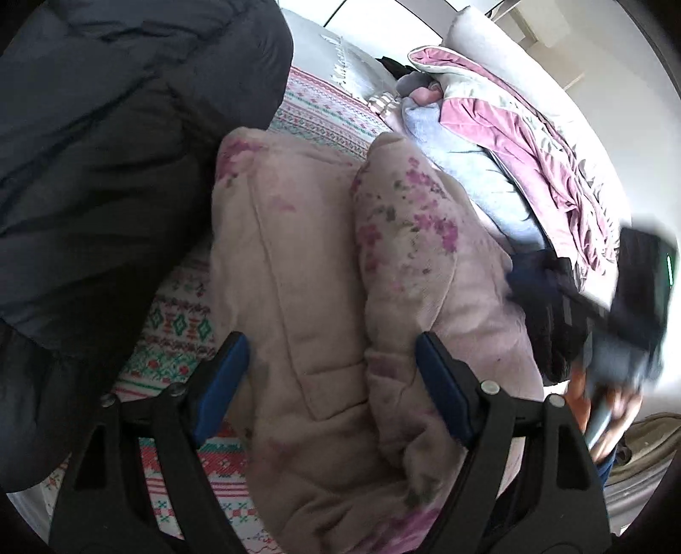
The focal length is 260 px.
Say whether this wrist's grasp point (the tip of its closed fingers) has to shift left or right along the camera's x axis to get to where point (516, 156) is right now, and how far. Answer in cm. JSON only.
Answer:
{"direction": "right", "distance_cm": 39.3}

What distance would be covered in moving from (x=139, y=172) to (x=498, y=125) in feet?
1.868

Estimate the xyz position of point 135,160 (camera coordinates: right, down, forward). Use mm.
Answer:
(-101, -57, 93)

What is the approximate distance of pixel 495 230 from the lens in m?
0.566

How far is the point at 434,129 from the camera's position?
17.38 inches

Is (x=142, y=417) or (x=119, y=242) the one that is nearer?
(x=142, y=417)

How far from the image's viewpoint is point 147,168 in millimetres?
103

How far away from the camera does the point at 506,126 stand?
0.379 meters

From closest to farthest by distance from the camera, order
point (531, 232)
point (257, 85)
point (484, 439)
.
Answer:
point (484, 439) < point (257, 85) < point (531, 232)

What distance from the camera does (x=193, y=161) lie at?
13.9 cm

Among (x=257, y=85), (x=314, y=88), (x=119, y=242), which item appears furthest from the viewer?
(x=314, y=88)

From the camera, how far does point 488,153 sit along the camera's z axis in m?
0.480

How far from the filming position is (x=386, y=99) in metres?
0.495

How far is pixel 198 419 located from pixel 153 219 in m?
0.105

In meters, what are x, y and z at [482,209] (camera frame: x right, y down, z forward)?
(0.352, -0.155, 0.540)

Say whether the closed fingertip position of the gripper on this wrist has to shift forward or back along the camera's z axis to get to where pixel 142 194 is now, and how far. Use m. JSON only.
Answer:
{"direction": "back", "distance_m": 0.028}

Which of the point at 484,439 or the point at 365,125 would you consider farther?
the point at 365,125

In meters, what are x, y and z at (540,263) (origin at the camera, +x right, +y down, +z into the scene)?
(0.513, -0.025, 0.501)

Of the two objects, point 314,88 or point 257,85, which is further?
point 314,88

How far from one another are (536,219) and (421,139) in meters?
0.371

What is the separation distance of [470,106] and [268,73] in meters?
0.395

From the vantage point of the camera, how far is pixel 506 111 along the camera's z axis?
0.368 m

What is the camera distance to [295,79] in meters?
0.375

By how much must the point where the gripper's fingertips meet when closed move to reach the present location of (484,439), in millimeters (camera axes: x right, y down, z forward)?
(39, 8, -81)

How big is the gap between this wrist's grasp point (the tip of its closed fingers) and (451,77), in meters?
0.575

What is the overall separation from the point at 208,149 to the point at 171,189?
0.049 metres

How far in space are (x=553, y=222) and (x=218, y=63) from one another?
0.714 meters
